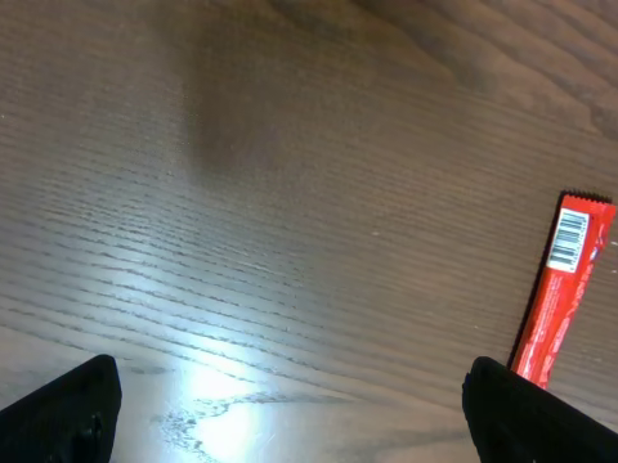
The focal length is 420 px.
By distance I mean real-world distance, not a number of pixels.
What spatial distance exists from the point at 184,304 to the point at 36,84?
12.0cm

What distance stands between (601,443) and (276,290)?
168 mm

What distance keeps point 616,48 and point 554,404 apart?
224 mm

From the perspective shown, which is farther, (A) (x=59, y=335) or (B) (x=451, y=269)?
(B) (x=451, y=269)

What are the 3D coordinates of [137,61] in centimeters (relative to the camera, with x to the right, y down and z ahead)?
(-7.5, -7.5, 17.9)

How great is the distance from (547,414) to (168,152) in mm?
173

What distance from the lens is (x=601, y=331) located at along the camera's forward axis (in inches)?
10.35

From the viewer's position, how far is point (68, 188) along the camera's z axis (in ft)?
0.61

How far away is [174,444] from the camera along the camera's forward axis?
0.751 ft

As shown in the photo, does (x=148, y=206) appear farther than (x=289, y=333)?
No

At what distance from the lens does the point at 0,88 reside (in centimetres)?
17.1

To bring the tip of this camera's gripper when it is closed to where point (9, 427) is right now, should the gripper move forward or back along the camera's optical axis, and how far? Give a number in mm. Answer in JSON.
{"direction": "back", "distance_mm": 33}

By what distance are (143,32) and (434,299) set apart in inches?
7.74

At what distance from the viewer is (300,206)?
0.21m

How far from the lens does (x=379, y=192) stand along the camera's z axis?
0.703ft

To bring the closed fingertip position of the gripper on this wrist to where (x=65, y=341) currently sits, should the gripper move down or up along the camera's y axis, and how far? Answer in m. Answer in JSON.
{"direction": "down", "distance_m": 0.021}

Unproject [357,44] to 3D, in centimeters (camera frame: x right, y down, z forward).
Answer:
(2.2, -8.7, 19.5)

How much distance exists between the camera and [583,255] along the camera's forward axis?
0.24m

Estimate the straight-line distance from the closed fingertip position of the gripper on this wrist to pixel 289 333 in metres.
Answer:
0.13

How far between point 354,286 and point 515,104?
0.407 feet

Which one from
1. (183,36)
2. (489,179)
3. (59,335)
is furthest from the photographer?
(489,179)

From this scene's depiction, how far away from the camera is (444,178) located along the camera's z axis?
219mm

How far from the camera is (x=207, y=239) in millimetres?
204

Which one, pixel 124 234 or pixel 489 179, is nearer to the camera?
pixel 124 234

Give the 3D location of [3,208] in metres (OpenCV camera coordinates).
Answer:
(-0.140, -0.010, 0.183)

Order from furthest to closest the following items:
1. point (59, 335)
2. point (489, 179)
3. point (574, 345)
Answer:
1. point (574, 345)
2. point (489, 179)
3. point (59, 335)

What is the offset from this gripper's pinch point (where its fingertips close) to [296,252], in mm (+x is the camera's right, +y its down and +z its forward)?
(-1, -23, 119)
